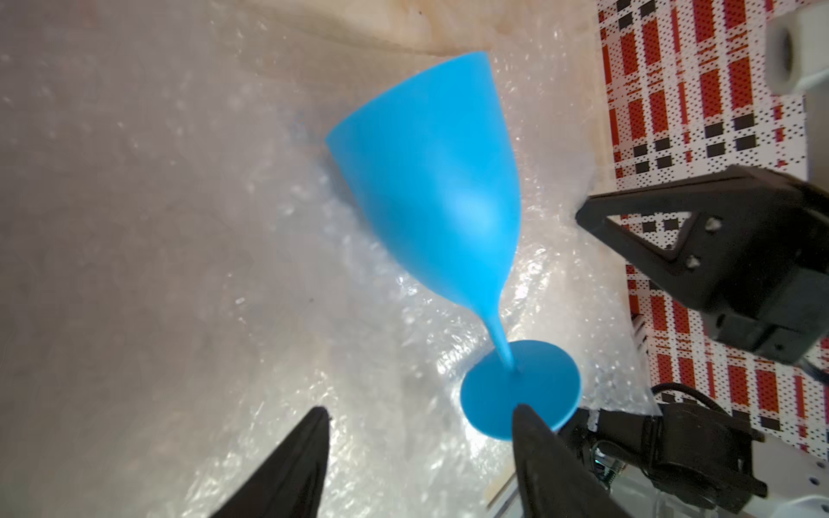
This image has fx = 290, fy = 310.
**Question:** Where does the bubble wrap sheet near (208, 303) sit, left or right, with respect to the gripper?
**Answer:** Left.

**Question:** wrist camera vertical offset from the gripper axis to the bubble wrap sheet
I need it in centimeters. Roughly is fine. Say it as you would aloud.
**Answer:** One centimetre up.

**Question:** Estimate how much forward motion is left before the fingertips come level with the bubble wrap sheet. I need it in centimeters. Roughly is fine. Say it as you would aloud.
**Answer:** Five centimetres.

